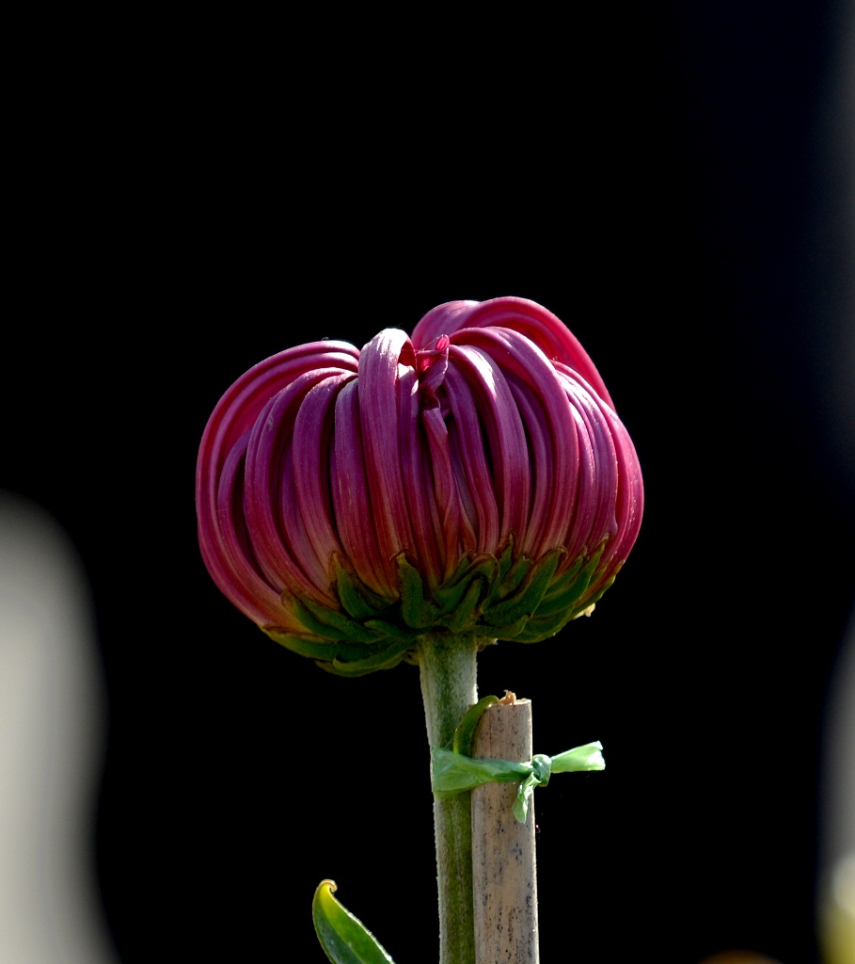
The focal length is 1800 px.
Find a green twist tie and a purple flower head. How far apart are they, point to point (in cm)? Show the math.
Green twist tie: pixel (501, 771), depth ≈ 24.5 cm
Purple flower head: pixel (419, 487), depth ≈ 23.6 cm
Offset in the image plane ≈ 4.0 cm
Depth offset = 24.5 - 23.6 = 0.9 cm
Total distance = √(offset in the image plane² + depth offset²) = √(4.0² + 0.9²) = 4.1 cm
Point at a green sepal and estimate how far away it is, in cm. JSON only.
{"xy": [317, 646], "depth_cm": 25.1}
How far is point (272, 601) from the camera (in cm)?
24.7
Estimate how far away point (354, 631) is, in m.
0.24
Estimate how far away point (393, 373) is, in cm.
24.1
